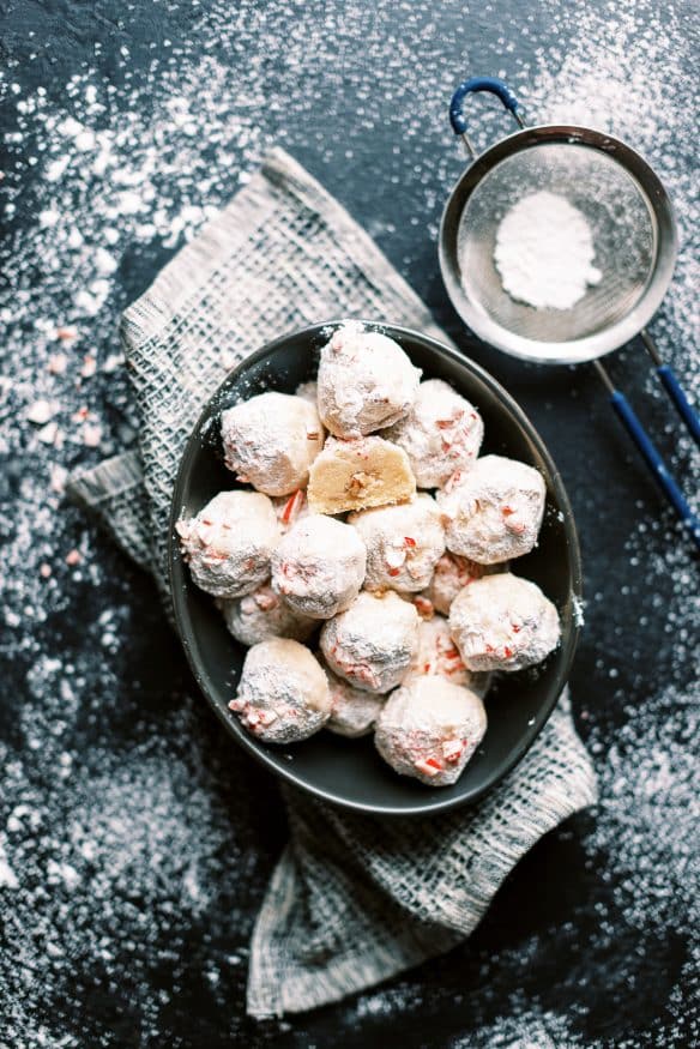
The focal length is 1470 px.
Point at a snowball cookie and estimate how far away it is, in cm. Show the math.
Location: (430, 729)
Opposite edges: (385, 760), (477, 695)
Size in the image = √((477 - 385)² + (760 - 695)²) = 113 px
Actual size ≈ 3.8 cm
Depth = focal length × actual size / size in the image = 1470 × 3.8 / 113 = 49.4 cm
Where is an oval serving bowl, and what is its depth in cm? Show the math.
Location: (507, 692)
Opposite edges: (317, 325), (435, 811)
Size in the image = √((435 - 317)² + (811 - 325)²) = 500 px
Actual size ≈ 17.1 cm
Depth = focal length × actual size / size in the image = 1470 × 17.1 / 500 = 50.3 cm
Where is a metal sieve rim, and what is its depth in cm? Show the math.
Location: (611, 330)
Opposite edges: (511, 354), (611, 136)
Size in the image = √((611 - 511)² + (354 - 136)²) = 240 px
Actual size ≈ 8.9 cm
Depth = focal length × actual size / size in the image = 1470 × 8.9 / 240 = 54.5 cm
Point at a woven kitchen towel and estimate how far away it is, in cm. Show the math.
Location: (327, 857)
Opposite edges: (219, 216), (405, 965)
Size in the image = √((405 - 219)² + (965 - 216)²) = 772 px
Actual size ≈ 28.7 cm
Depth = focal length × actual size / size in the image = 1470 × 28.7 / 772 = 54.6 cm
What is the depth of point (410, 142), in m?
0.559
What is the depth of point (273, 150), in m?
0.545
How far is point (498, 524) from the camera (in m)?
0.481
